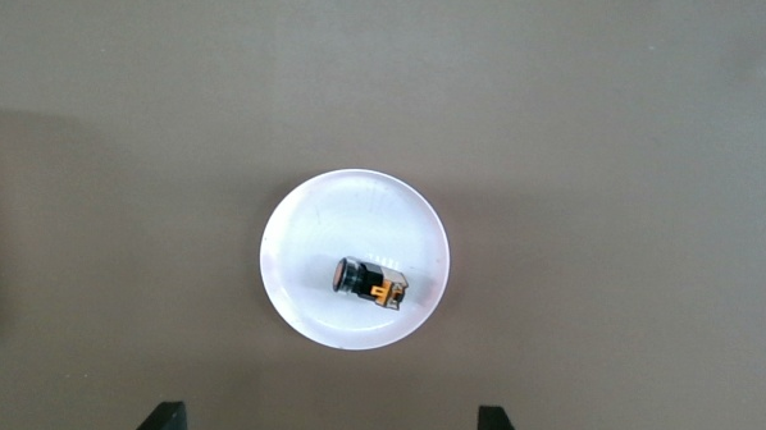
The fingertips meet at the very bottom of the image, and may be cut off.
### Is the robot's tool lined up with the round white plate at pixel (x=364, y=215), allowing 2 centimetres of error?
No.

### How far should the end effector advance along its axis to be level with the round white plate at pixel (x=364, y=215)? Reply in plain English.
Along the tool axis, the round white plate at pixel (x=364, y=215) sits beyond the tool tip by 13.2 inches.

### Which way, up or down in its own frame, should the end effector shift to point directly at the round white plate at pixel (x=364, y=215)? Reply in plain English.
In the gripper's frame, the vertical direction toward the round white plate at pixel (x=364, y=215) is up.

